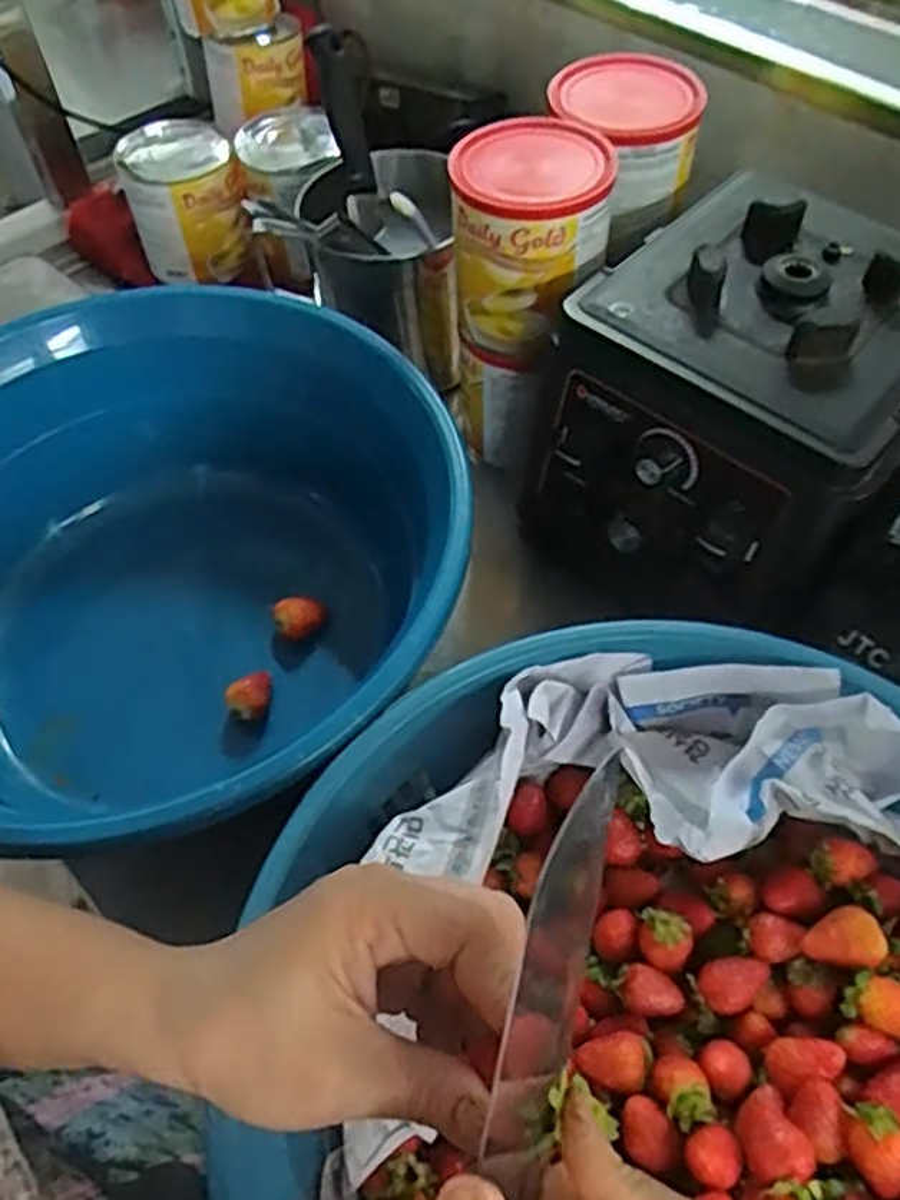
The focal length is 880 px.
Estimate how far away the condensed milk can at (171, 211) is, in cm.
78.8
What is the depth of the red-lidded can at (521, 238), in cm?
56.6
